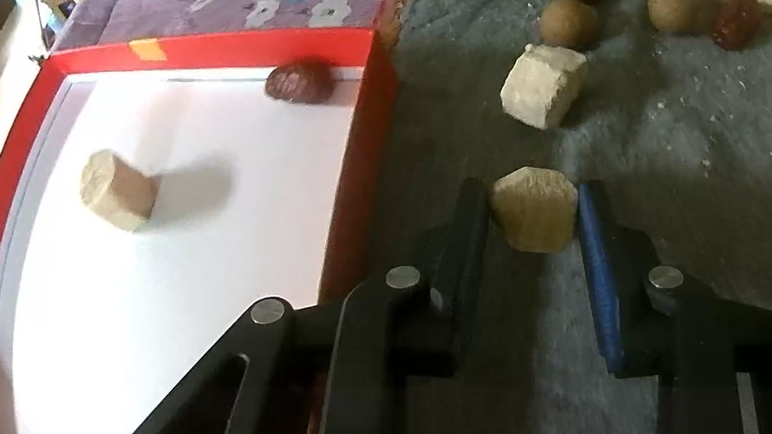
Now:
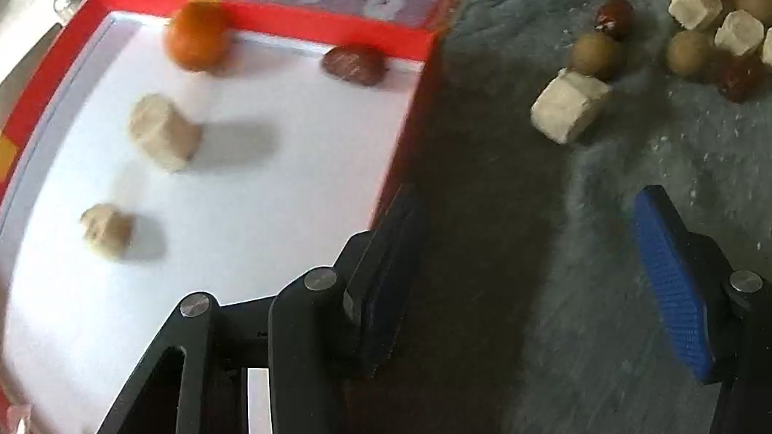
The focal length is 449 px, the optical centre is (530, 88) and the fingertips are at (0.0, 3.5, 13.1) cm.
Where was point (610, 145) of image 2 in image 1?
[600, 123]
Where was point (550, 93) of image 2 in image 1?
[518, 74]
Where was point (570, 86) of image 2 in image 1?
[539, 61]
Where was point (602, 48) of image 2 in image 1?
[572, 14]
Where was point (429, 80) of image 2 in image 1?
[379, 84]
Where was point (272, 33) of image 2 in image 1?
[214, 66]
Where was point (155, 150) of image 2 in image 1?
[110, 212]
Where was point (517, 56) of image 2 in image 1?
[478, 41]
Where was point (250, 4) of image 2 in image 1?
[187, 38]
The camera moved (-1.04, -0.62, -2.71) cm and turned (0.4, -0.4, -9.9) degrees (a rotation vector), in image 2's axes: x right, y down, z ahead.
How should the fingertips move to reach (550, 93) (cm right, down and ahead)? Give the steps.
Same point in image 1: (518, 74)
Lens distortion: small
Without the rotation = (518, 74) rotated by (-0.4, 0.4, 9.9) degrees = (523, 76)
Parallax in x = 523 − 550 = -27 px
Pixels from centre = 523 − 530 = -7 px
Depth = (focal length × move right − pixels from centre × move ahead) / parallax = (449 × (-1.04) − (-7) × (-2.71)) / (-27) = (-466.96 − 18.97) / (-27) = -485.93 / (-27) = 18.0 cm
Right of the camera = (x − centre x) × depth / focal length = (550 − 530) × 18.0 / 449 = 0.8 cm
Down from the camera = (y − centre y) × depth / focal length = (93 − 88) × 18.0 / 449 = 0.2 cm
Offset = (right, down, depth) − fingertips = (0.8, 0.2, 18.0) − (0.0, 3.5, 13.1) = (0.8, -3.3, 4.9) cm
Between the fingers? no
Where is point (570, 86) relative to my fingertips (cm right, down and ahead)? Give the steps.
Same point in image 1: (539, 61)
Lens distortion: small
Without the rotation = (539, 61) rotated by (-0.4, 0.4, 9.9) degrees = (546, 66)
Parallax in x = 546 − 570 = -24 px
Pixels from centre = 546 − 530 = 16 px
Depth = (focal length × move right − pixels from centre × move ahead) / parallax = (449 × (-1.04) − 16 × (-2.71)) / (-24) = (-466.96 − (-43.36)) / (-24) = -423.6 / (-24) = 17.7 cm
Right of the camera = (x − centre x) × depth / focal length = (570 − 530) × 17.7 / 449 = 1.6 cm
Down from the camera = (y − centre y) × depth / focal length = (86 − 88) × 17.7 / 449 = -0.1 cm
Offset = (right, down, depth) − fingertips = (1.6, -0.1, 17.7) − (0.0, 3.5, 13.1) = (1.6, -3.6, 4.6) cm
Between the fingers? no
